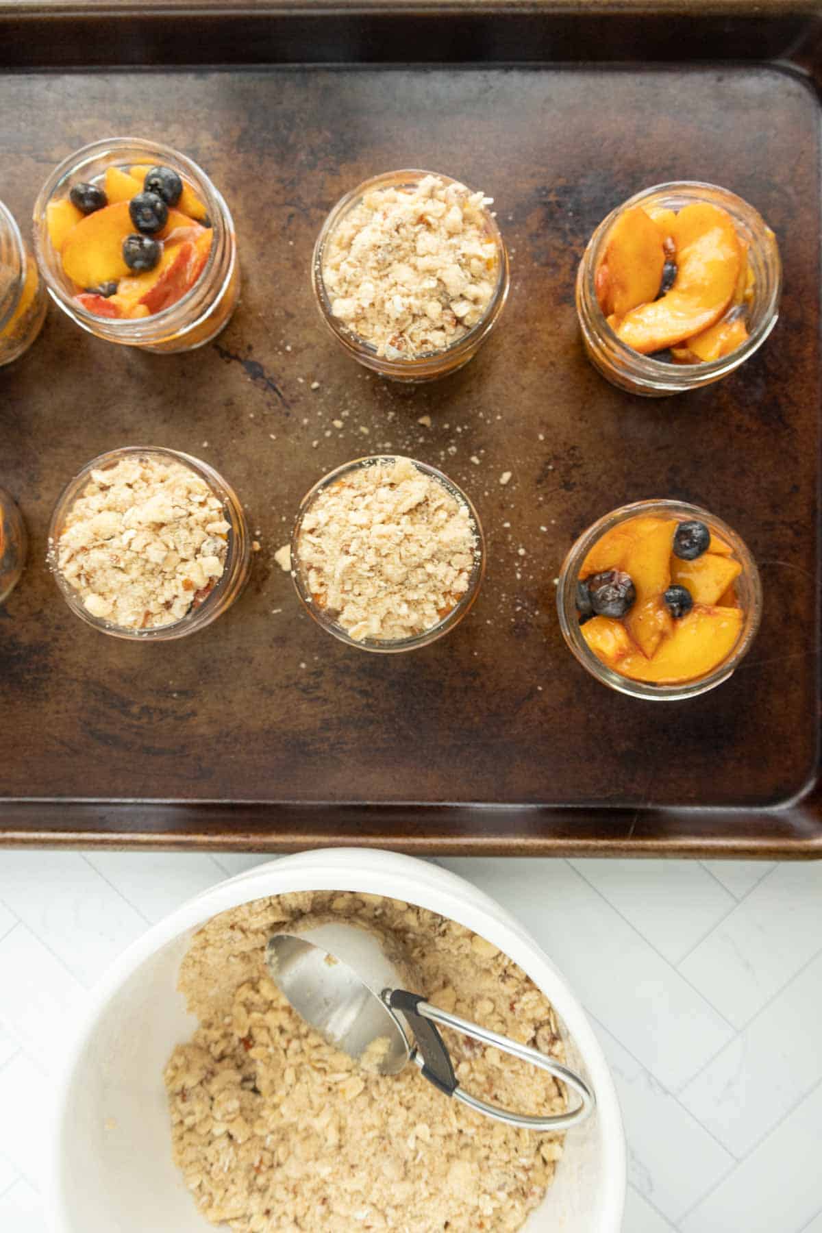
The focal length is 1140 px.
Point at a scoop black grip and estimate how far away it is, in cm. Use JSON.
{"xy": [427, 1041], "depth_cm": 44.7}
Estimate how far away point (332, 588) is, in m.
0.42
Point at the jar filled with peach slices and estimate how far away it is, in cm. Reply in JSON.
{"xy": [138, 246], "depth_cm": 41.9}
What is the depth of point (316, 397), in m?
0.46
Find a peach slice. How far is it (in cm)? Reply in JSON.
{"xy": [690, 283], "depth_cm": 41.9}
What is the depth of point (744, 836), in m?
0.45
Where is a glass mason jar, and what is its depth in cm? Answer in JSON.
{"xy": [194, 302], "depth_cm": 42.1}
